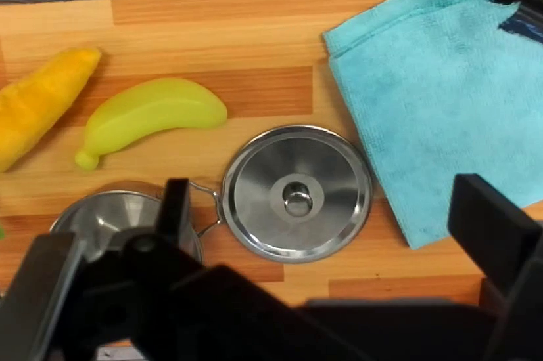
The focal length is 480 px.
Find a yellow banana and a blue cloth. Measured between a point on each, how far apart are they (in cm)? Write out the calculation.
Yellow banana: at (153, 113), depth ~ 28.1 cm
Blue cloth: at (478, 100), depth ~ 27.9 cm
Gap across the image ~ 18.9 cm
Depth gap = 28.1 - 27.9 = 0.2 cm
Total distance = sqrt(gap across the image**2 + depth gap**2) = sqrt(18.9**2 + 0.2**2) = 18.9 cm
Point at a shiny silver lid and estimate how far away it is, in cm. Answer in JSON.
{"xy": [298, 198], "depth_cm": 31.5}
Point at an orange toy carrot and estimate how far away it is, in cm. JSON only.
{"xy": [21, 109], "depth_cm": 27.5}
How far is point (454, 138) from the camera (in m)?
0.287
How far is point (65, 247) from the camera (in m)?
0.109
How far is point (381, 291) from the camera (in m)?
0.334
